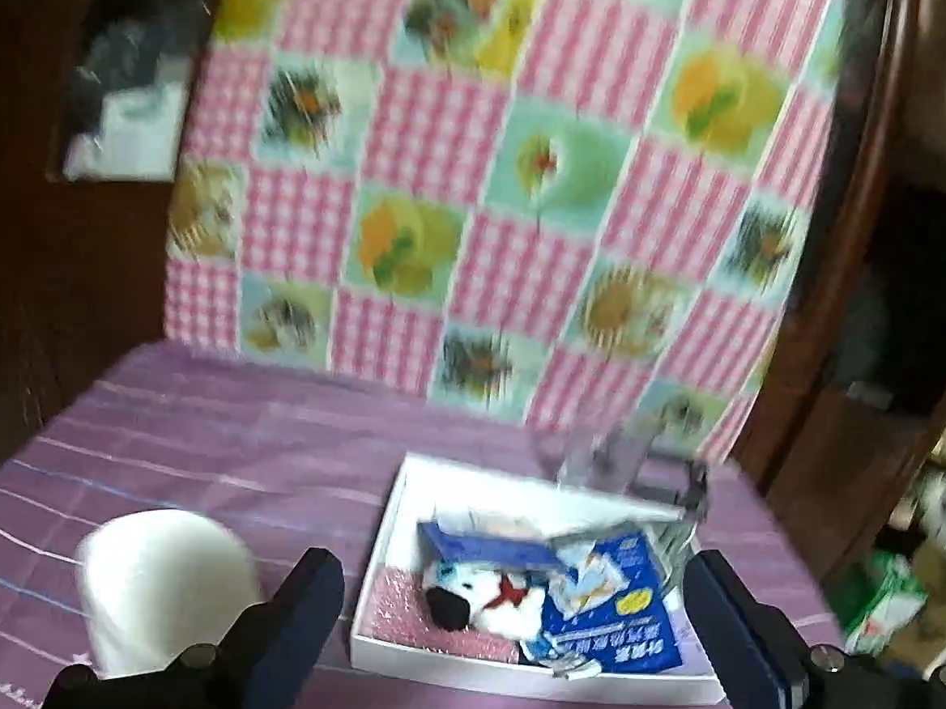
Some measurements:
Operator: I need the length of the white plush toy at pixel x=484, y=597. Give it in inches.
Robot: 2.9 in
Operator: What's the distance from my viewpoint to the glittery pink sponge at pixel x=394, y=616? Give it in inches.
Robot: 11.8 in
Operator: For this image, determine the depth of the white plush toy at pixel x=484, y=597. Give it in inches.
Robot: 11.6 in
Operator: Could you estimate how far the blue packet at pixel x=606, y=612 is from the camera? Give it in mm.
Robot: 332 mm
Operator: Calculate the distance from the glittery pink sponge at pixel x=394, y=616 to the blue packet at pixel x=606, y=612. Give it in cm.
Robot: 14.8 cm
